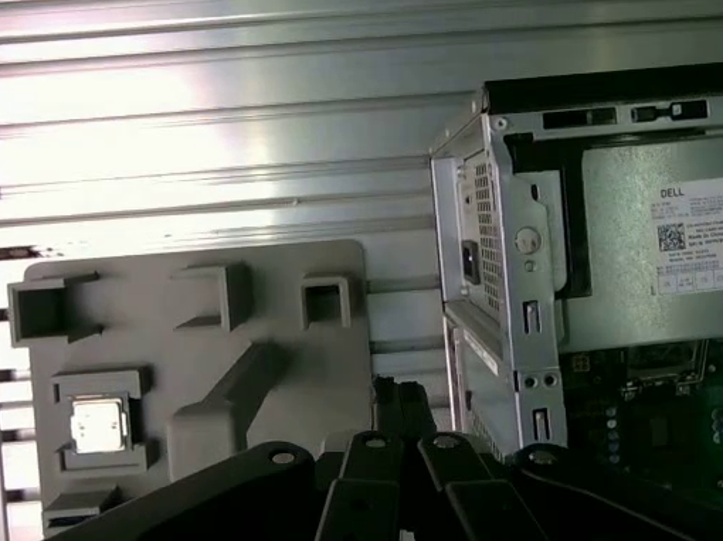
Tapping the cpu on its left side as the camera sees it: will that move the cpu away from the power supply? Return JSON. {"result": "no"}
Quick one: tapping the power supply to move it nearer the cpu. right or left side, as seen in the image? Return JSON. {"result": "right"}
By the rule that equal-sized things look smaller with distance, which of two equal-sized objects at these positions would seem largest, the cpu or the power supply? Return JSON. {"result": "the power supply"}
